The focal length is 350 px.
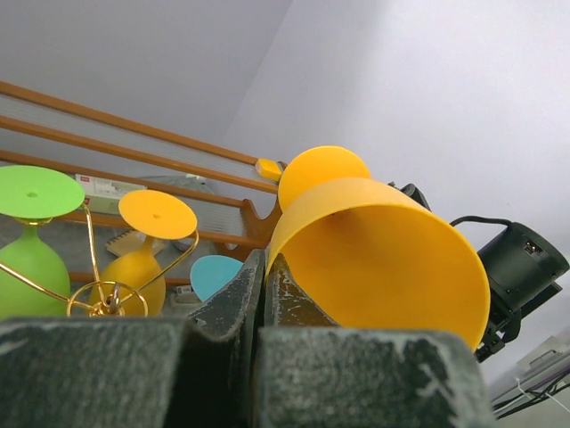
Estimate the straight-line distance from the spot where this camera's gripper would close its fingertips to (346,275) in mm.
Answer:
50

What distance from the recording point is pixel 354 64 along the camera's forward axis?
0.854 metres

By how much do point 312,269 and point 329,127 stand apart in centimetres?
78.0

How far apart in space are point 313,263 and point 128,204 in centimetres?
22.0

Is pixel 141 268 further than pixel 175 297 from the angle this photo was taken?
No

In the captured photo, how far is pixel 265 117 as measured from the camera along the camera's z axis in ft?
3.294

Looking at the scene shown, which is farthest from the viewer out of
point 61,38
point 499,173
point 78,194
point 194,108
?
point 194,108

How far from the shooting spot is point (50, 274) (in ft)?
1.059

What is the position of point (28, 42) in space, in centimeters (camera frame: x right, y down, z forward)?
(-41.1, -28.0, 55.5)

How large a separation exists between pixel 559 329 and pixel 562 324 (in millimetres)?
13

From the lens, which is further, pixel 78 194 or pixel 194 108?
pixel 194 108

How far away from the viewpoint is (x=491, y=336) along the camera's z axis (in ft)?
1.017

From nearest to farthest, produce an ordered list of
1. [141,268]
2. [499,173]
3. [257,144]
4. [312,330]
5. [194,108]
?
[312,330]
[141,268]
[499,173]
[194,108]
[257,144]

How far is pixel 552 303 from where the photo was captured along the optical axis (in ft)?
2.379

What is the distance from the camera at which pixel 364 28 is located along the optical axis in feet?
2.715

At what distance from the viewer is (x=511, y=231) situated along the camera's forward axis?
30.9cm

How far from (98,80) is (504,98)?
0.835 m

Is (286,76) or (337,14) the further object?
(286,76)

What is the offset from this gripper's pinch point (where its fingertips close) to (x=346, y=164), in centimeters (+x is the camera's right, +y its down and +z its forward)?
(4.4, -5.6, 10.4)

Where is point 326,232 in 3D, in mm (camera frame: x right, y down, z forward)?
(23, 9, 194)

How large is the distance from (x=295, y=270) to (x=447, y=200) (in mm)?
738

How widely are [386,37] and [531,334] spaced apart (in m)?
0.746

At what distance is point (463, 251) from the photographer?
133 mm

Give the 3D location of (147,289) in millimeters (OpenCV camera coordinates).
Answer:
(-143, 77, 364)

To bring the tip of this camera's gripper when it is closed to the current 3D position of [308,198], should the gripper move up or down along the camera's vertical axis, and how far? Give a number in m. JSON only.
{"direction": "up", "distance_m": 0.027}

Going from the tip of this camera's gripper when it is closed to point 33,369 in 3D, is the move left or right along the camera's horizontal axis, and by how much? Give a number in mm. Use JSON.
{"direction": "left", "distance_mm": 24}

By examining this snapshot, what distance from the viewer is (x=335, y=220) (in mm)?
197
